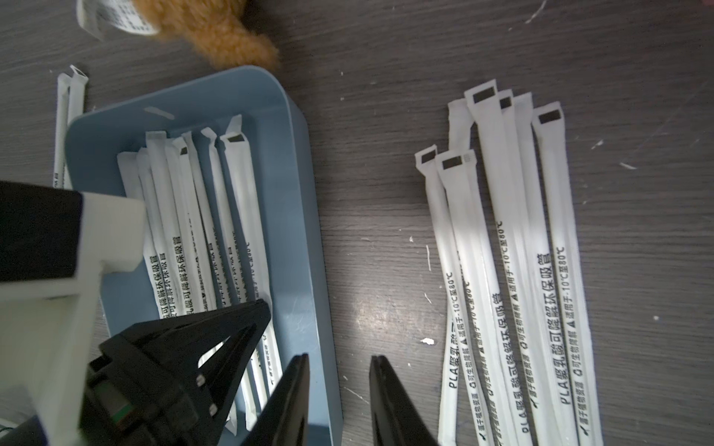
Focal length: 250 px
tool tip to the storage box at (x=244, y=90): 15 centimetres
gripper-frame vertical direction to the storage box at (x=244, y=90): up
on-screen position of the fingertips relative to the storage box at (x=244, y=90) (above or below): below
